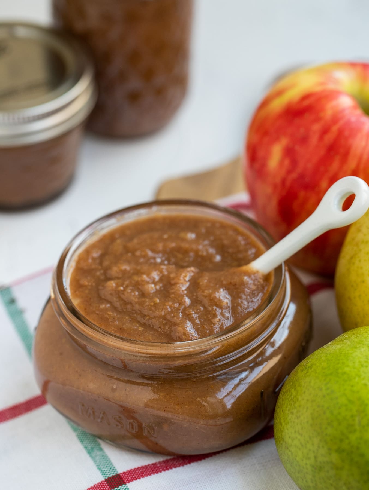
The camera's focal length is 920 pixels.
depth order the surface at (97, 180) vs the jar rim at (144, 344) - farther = The surface at (97, 180)
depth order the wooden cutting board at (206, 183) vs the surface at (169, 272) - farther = The wooden cutting board at (206, 183)
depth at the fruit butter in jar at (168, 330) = 305 mm
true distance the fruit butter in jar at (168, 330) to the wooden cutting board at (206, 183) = 143 mm
